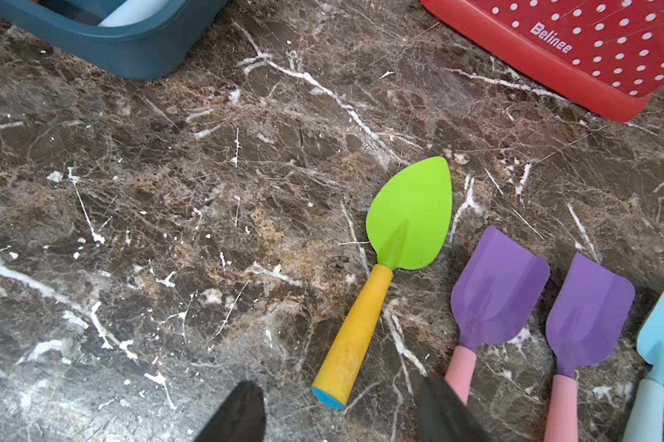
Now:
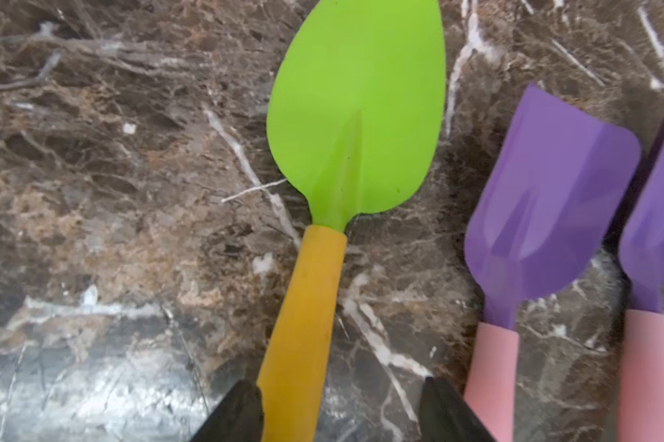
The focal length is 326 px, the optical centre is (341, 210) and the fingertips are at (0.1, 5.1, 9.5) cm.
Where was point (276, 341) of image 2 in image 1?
[348, 319]
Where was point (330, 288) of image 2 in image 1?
[379, 300]
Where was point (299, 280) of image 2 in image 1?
[364, 291]
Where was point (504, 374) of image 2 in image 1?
[464, 374]
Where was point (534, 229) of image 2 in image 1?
[493, 304]
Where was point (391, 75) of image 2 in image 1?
[425, 207]
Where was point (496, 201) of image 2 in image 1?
[471, 281]
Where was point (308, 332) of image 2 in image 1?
[364, 320]
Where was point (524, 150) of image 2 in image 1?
[487, 257]
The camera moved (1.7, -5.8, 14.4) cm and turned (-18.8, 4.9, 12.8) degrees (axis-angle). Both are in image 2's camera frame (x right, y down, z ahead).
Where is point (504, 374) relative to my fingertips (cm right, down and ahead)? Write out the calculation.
Match in image 1: (464, 374)
Lens distortion: small
Corrected for the turn = (464, 374) rotated by (18.8, -4.9, -12.8) degrees = (442, 229)
Parallax in y = 229 - 374 = -145 px
Pixels from centre = 229 - 210 = 19 px
Depth = (focal length * move down - pixels from centre * move ahead) / parallax = (326 * (-5.8) - 19 * 14.4) / (-145) = (-1890.8 - 273.6) / (-145) = -2164.4 / (-145) = 14.9 cm
Right of the camera: about 7.5 cm
Down from the camera: about 7.0 cm
Offset = (right, down, depth) - fingertips = (7.5, 7.0, 14.9) - (0.1, 5.1, 9.5) = (7.4, 1.9, 5.4) cm
Between the fingers? no
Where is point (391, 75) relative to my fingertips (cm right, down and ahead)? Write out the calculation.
Match in image 1: (425, 207)
Lens distortion: small
Corrected for the turn = (425, 207) rotated by (18.8, -4.9, -12.8) degrees = (385, 81)
Parallax in x = 385 - 391 = -6 px, too small to triangulate
Estimated depth: about 13.7 cm
Right of the camera: about 2.1 cm
Down from the camera: about -5.3 cm
Offset = (right, down, depth) - fingertips = (2.1, -5.3, 13.7) - (0.1, 5.1, 9.5) = (2.0, -10.4, 4.2) cm
Between the fingers? no
